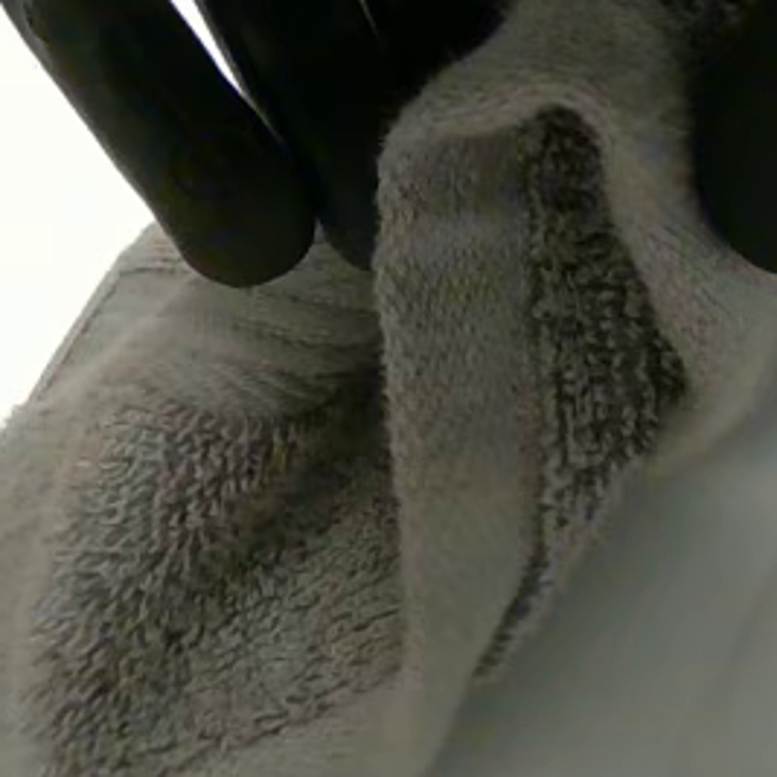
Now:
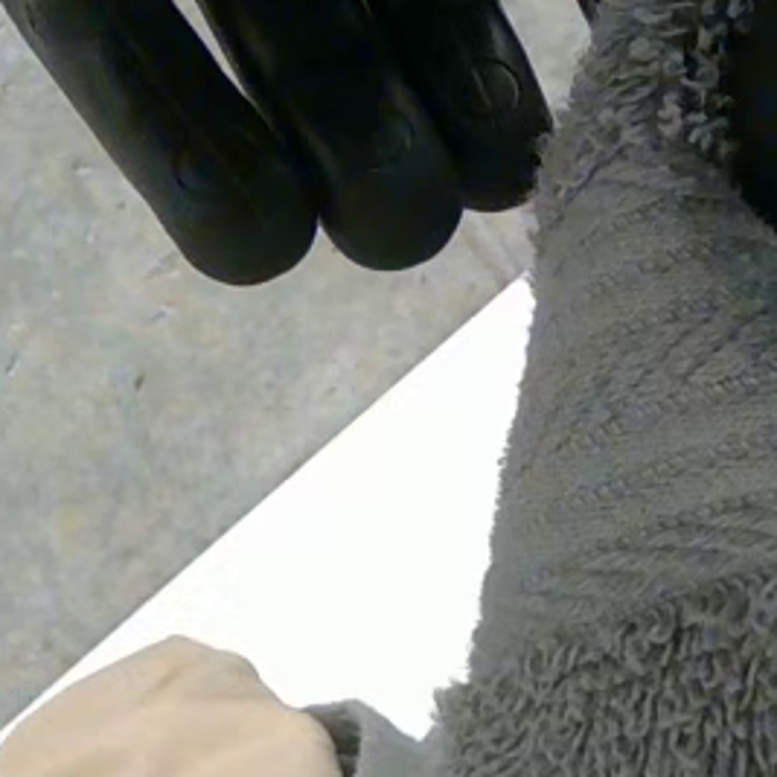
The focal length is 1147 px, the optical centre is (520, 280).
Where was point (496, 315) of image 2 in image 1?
out of view
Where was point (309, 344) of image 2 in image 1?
out of view
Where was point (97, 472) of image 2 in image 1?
out of view
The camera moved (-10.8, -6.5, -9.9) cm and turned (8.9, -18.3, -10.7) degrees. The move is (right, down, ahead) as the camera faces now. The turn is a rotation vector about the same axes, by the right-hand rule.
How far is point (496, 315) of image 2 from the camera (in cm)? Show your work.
Same point in image 1: out of view, so can't triangulate
Depth ≈ 69.2 cm
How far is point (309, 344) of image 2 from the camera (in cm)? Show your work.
Same point in image 1: out of view, so can't triangulate
Depth ≈ 66.0 cm
